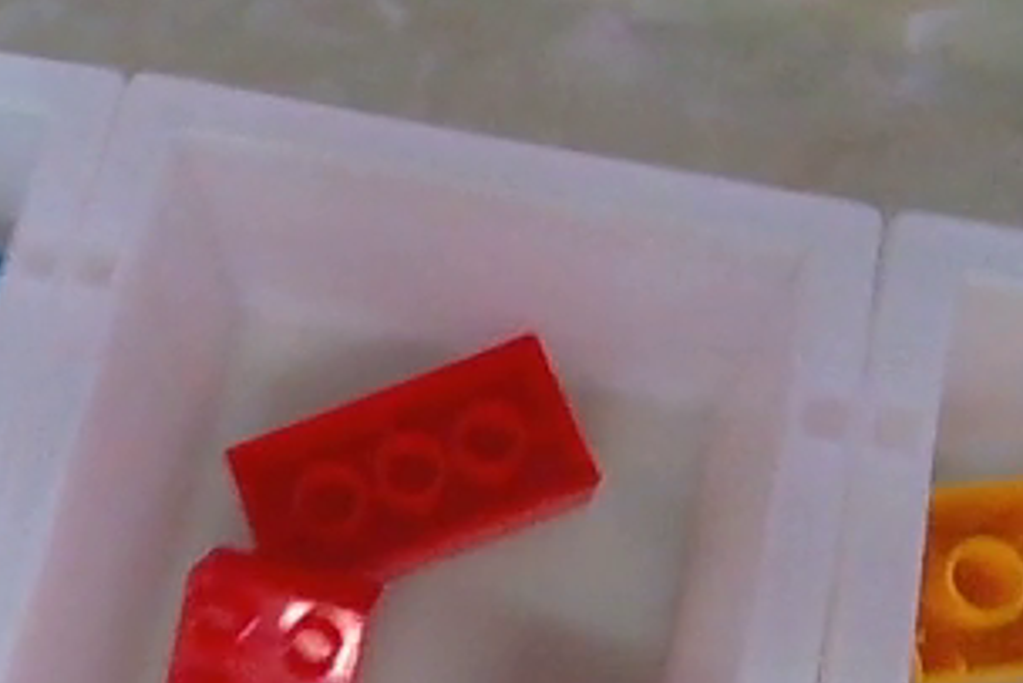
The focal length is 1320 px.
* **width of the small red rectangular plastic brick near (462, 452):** 3.2 centimeters
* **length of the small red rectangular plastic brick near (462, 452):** 6.4 centimeters
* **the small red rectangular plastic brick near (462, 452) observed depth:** 24.5 centimeters
